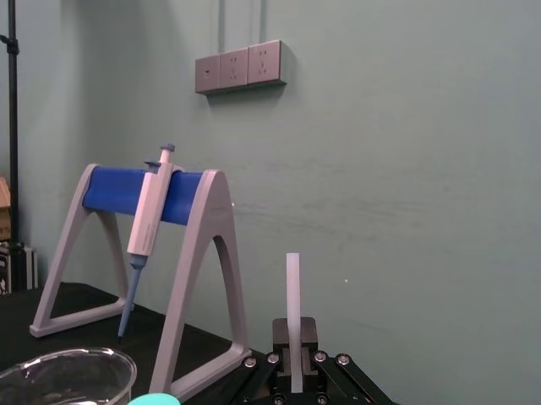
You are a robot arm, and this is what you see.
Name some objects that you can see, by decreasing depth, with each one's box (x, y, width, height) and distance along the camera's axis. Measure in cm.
- cardboard box: [0, 176, 11, 65], 159.4 cm
- wall power socket: [195, 40, 95, 55], 76.5 cm
- white pipette: [118, 144, 62, 198], 41.6 cm
- blue white pipette stand: [30, 148, 221, 254], 39.0 cm
- clear glass beaker: [0, 348, 137, 57], 26.0 cm

